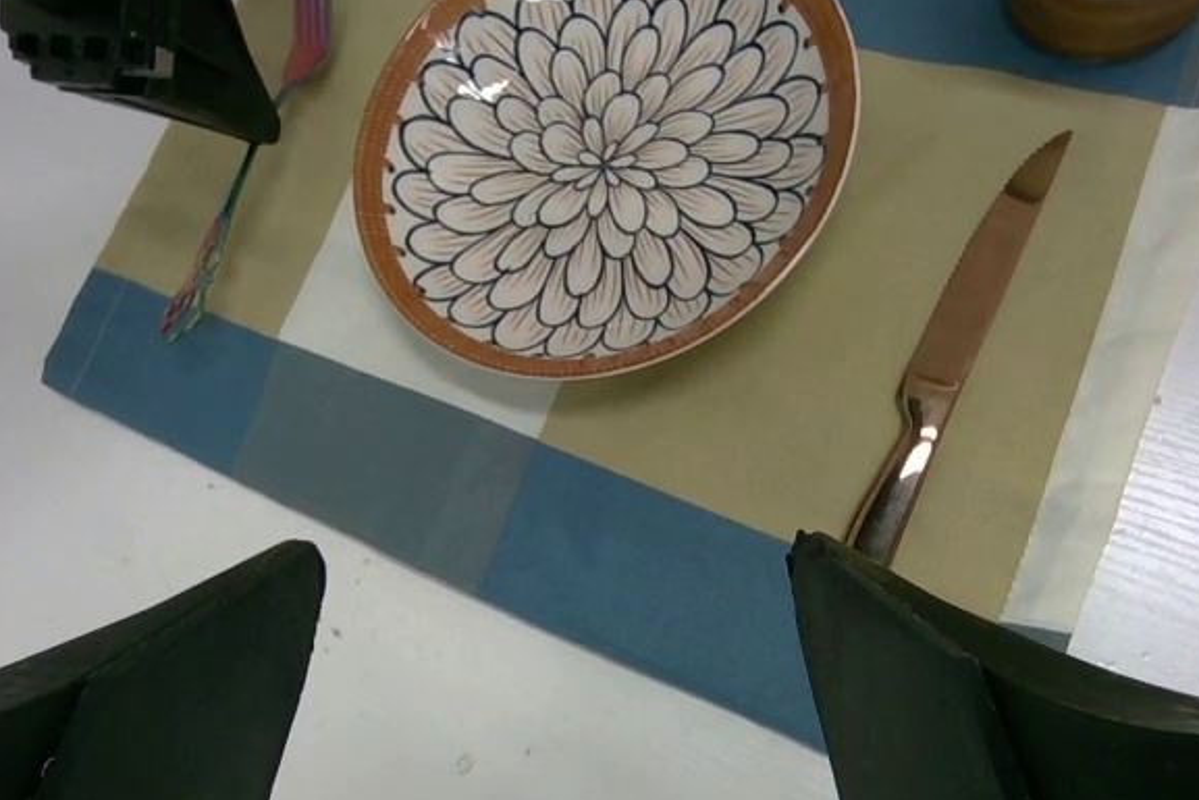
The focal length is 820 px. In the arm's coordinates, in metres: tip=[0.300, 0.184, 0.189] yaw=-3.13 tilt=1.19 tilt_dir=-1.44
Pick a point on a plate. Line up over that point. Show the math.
Plate: at (605, 142)
Spot straight below the gripper: (704, 625)
Gap right in the picture ≈ -0.028 m
Gap up in the picture ≈ 0.199 m
Picture right, in the arm's axes = (cos(yaw), sin(yaw)) = (cos(-3.13), sin(-3.13)) = (-1.000, -0.012)
Picture up, in the arm's axes = (-sin(yaw), cos(yaw)) = (0.012, -1.000)
Move = gap right × picture right + gap up × picture up = -0.028 × (-1.000, -0.012) + 0.199 × (0.012, -1.000) = (0.030, -0.199) m
Goal = tip + move = (0.300, 0.184) + (0.030, -0.199) = (0.330, -0.015) m
Distance to move = √(0.030² + (-0.199)²) = 0.201 m
Lined up before moving (within 0.02 m)? 0.201 ≥ 0.02, so no
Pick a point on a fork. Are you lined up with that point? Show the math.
Fork: at (185, 310)
Spot straight below the gripper: (704, 625)
Gap right in the picture ≈ -0.242 m
Gap up in the picture ≈ 0.158 m
Picture right, in the arm's axes = (cos(yaw), sin(yaw)) = (cos(-3.13), sin(-3.13)) = (-1.000, -0.012)
Picture up, in the arm's axes = (-sin(yaw), cos(yaw)) = (0.012, -1.000)
Move = gap right × picture right + gap up × picture up = -0.242 × (-1.000, -0.012) + 0.158 × (0.012, -1.000) = (0.244, -0.155) m
Goal = tip + move = (0.300, 0.184) + (0.244, -0.155) = (0.544, 0.029) m
Distance to move = √(0.244² + (-0.155)²) = 0.289 m
Lined up (within 0.02 m)? 0.289 ≥ 0.02, so no
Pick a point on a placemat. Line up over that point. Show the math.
Placemat: at (624, 512)
Spot straight below the gripper: (704, 625)
Gap right in the picture ≈ -0.027 m
Gap up in the picture ≈ 0.043 m
Picture right, in the arm's axes = (cos(yaw), sin(yaw)) = (cos(-3.13), sin(-3.13)) = (-1.000, -0.012)
Picture up, in the arm's axes = (-sin(yaw), cos(yaw)) = (0.012, -1.000)
Move = gap right × picture right + gap up × picture up = -0.027 × (-1.000, -0.012) + 0.043 × (0.012, -1.000) = (0.028, -0.043) m
Goal = tip + move = (0.300, 0.184) + (0.028, -0.043) = (0.328, 0.141) m
Distance to move = √(0.028² + (-0.043)²) = 0.051 m
Lined up before moving (within 0.02 m)? 0.051 ≥ 0.02, so no
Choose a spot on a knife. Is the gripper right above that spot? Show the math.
Knife: at (956, 331)
Spot straight below the gripper: (704, 625)
Gap right in the picture ≈ 0.097 m
Gap up in the picture ≈ 0.099 m
Picture right, in the arm's axes = (cos(yaw), sin(yaw)) = (cos(-3.13), sin(-3.13)) = (-1.000, -0.012)
Picture up, in the arm's axes = (-sin(yaw), cos(yaw)) = (0.012, -1.000)
Move = gap right × picture right + gap up × picture up = 0.097 × (-1.000, -0.012) + 0.099 × (0.012, -1.000) = (-0.096, -0.100) m
Goal = tip + move = (0.300, 0.184) + (-0.096, -0.100) = (0.204, 0.084) m
Distance to move = √((-0.096)² + (-0.100)²) = 0.139 m
Lined up (within 0.02 m)? 0.139 ≥ 0.02, so no
